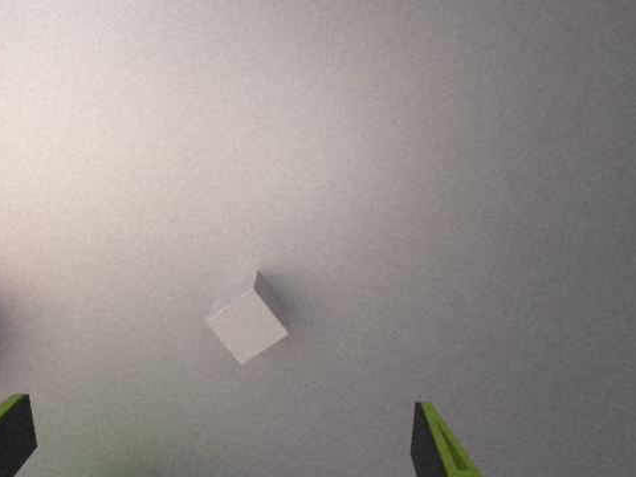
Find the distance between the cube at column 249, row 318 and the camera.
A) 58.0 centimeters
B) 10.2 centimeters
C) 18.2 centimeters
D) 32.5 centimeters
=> C
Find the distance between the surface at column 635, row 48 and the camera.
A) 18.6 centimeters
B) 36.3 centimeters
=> A
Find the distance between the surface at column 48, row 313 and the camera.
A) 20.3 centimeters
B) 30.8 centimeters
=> A
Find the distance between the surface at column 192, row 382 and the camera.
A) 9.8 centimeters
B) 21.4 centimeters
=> B
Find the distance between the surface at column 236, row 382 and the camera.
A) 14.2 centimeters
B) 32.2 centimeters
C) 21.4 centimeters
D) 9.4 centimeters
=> C
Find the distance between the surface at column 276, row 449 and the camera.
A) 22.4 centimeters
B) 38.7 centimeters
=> A
